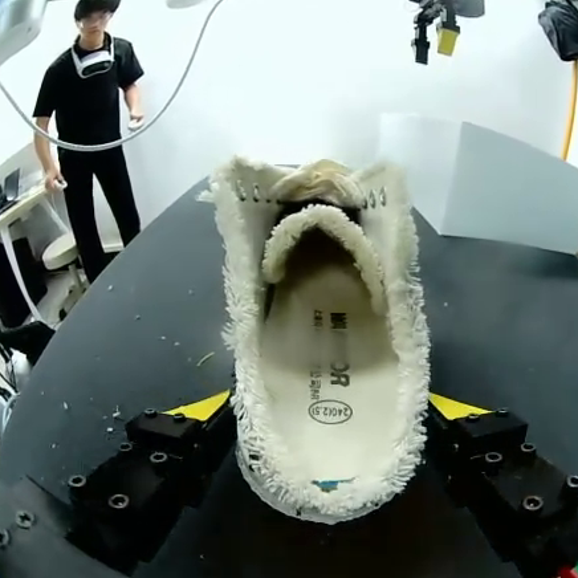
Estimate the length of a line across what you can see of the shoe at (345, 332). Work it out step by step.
Real size ≈ 7.0 cm
Edges: (231, 347), (425, 323)
Apparent size = √((425 - 231)² + (347 - 323)²) = 195 px
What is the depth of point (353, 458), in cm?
8.6
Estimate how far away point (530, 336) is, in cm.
17.8
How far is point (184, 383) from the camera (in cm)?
13.3
